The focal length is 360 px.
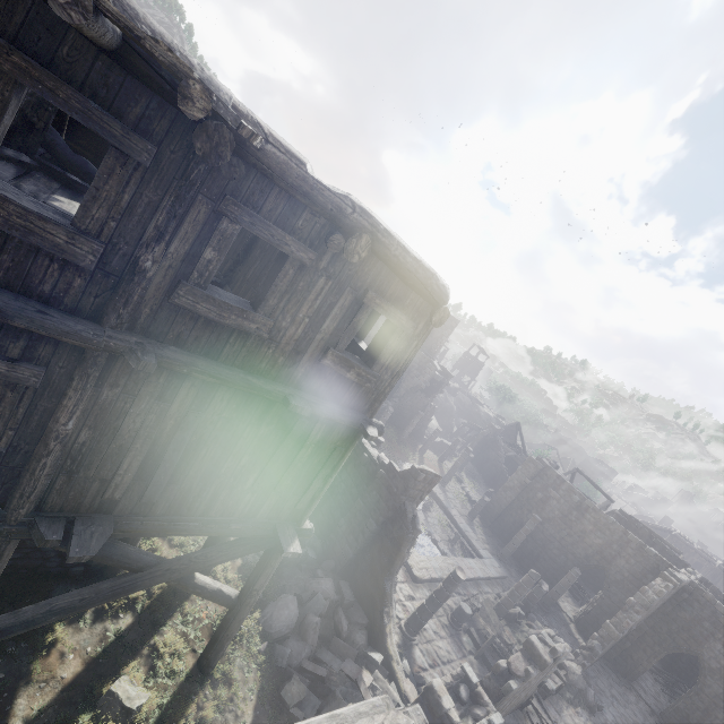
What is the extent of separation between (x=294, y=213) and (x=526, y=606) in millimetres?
24090

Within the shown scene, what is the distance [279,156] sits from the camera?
4.25m

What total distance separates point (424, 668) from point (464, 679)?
3.84 metres

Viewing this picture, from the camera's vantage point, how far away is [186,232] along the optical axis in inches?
165

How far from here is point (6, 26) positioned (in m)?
2.94

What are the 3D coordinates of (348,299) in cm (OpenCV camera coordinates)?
(-20, -98, 565)

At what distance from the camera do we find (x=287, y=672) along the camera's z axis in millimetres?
9562

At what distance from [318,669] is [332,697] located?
739 millimetres

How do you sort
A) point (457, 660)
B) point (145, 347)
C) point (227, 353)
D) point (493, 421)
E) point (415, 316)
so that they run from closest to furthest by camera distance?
point (145, 347)
point (227, 353)
point (415, 316)
point (457, 660)
point (493, 421)

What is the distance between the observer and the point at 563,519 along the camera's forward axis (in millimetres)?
25953

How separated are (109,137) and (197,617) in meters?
10.3

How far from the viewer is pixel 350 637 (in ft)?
36.2

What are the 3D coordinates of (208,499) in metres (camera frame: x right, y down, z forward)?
(-2.60, 2.33, 6.14)

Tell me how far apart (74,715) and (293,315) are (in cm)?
813

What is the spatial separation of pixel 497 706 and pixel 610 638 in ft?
39.0

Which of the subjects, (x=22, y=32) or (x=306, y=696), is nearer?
(x=22, y=32)

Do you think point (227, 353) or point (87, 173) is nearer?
point (227, 353)

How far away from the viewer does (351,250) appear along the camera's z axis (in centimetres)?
523

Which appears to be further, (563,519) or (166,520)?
(563,519)

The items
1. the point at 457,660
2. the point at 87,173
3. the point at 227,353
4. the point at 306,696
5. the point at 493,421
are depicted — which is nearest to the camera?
the point at 227,353

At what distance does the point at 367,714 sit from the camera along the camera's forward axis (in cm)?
389

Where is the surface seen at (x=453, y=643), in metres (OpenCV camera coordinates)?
(3.78, 11.67, 15.03)

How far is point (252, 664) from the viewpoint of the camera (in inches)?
358
